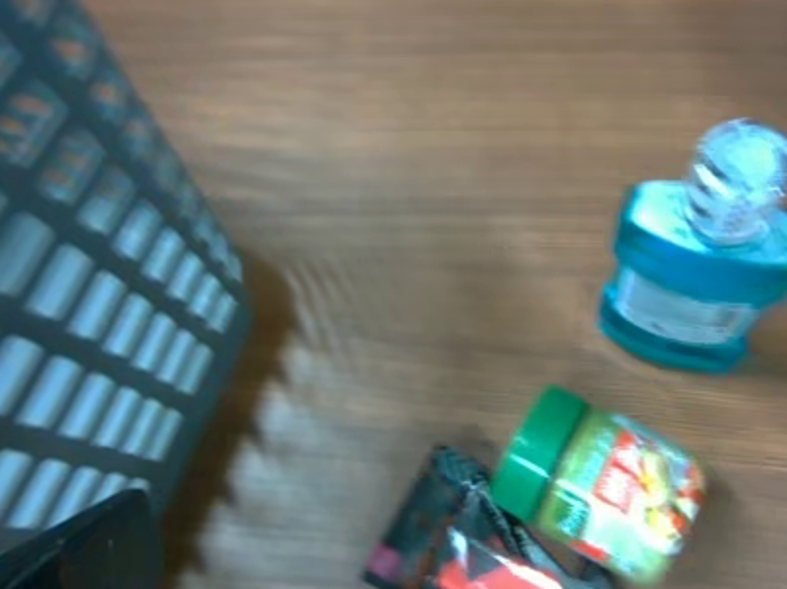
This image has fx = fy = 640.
Which direction and how far sideways to align the fingertips with the mouthwash bottle? A rough figure will do.

right by 90 millimeters

how far till the fingertips are even with the grey slatted basket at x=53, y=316
A rough figure will do.

129 millimeters

Lateral offset, tool tip to the grey slatted basket? A rough figure will do.

left by 152 millimeters

How far past the fingertips, in the pointing direction, is the mouthwash bottle? A rough figure will do.

153 millimeters

